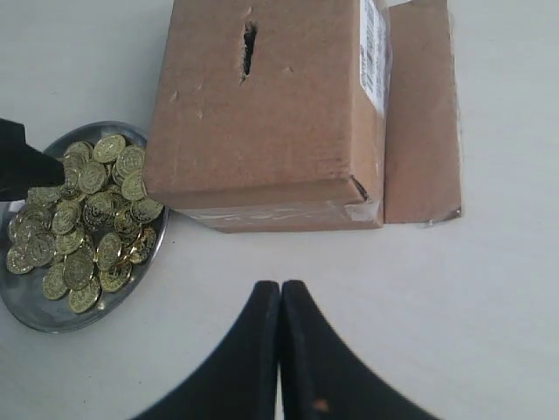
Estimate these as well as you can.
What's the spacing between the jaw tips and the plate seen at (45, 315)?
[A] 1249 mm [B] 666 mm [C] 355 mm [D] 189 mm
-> [C] 355 mm
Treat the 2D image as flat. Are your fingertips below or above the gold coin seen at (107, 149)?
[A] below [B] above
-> [A] below
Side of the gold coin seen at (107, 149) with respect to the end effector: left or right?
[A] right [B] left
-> [B] left
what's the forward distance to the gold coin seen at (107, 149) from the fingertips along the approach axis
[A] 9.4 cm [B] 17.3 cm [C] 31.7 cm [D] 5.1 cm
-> [C] 31.7 cm
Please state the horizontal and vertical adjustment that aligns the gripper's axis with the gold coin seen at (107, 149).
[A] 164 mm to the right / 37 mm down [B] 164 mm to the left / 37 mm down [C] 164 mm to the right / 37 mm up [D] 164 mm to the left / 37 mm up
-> [B] 164 mm to the left / 37 mm down
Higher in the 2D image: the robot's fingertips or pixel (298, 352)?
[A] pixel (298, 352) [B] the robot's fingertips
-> [B] the robot's fingertips
